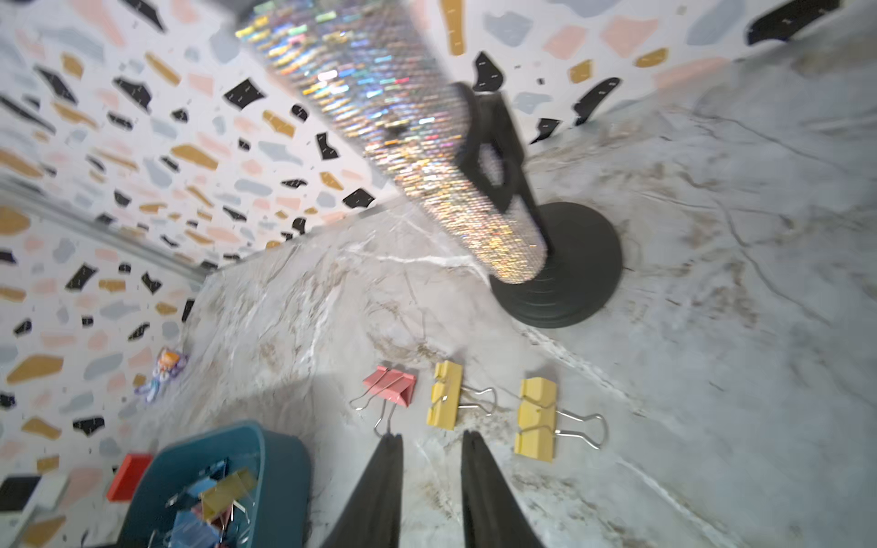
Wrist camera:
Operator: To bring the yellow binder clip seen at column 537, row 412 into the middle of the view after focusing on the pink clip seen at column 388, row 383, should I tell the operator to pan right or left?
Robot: Right
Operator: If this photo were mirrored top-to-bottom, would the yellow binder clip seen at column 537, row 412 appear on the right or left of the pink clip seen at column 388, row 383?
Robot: Right
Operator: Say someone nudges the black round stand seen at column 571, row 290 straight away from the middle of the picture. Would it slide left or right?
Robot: Right
